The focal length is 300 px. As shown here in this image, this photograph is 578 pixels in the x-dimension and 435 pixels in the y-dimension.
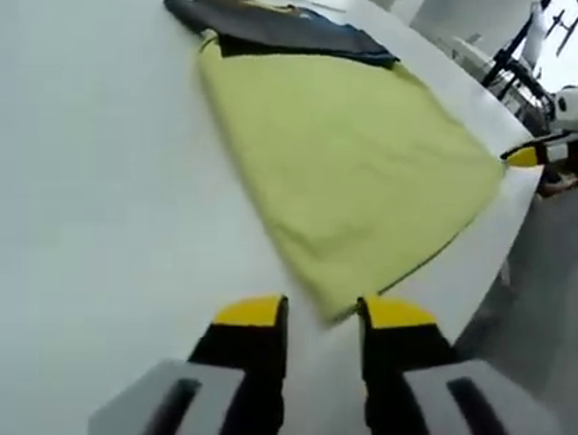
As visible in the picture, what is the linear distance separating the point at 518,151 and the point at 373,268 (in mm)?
331

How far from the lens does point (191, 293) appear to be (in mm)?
125

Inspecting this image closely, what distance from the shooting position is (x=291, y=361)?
123mm

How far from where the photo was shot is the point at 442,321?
0.160 m

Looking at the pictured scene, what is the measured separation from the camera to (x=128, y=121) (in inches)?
6.46

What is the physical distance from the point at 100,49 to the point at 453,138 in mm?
407

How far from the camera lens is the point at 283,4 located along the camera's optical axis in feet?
1.413

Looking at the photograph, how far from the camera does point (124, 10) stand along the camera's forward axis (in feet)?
0.807

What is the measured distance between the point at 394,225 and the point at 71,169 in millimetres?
207

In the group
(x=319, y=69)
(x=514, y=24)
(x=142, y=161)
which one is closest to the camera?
(x=142, y=161)

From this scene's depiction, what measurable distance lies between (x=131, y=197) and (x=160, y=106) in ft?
0.261

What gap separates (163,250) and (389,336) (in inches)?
4.11

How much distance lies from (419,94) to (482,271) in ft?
0.933

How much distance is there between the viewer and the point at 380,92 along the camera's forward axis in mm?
314

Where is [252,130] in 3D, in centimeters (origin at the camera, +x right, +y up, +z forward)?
(-2.5, 5.9, 19.3)

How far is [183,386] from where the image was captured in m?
0.063

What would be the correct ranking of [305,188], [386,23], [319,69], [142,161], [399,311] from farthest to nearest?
[386,23], [319,69], [305,188], [142,161], [399,311]

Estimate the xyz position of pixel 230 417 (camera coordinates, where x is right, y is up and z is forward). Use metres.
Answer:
(-0.014, -0.045, 0.053)

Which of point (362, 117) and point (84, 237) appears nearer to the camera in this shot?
point (84, 237)

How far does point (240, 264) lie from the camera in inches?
5.61

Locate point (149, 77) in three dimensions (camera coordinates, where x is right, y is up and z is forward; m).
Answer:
(-0.114, 0.105, 0.195)

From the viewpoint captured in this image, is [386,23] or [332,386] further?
[386,23]
